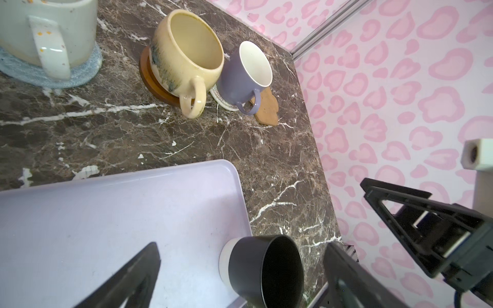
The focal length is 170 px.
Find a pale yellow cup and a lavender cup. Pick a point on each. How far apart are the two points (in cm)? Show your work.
Pale yellow cup: at (178, 63), depth ≈ 22.0 cm
Lavender cup: at (245, 77), depth ≈ 30.6 cm
Offset in the image plane ≈ 9.0 cm
Depth offset = 30.6 - 22.0 = 8.6 cm
Straight-line distance = √(offset in the image plane² + depth offset²) = √(9.0² + 8.6²) = 12.4 cm
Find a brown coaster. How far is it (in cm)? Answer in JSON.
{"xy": [161, 94], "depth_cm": 27.6}
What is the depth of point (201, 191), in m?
0.29
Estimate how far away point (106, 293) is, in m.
0.06
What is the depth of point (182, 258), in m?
0.24
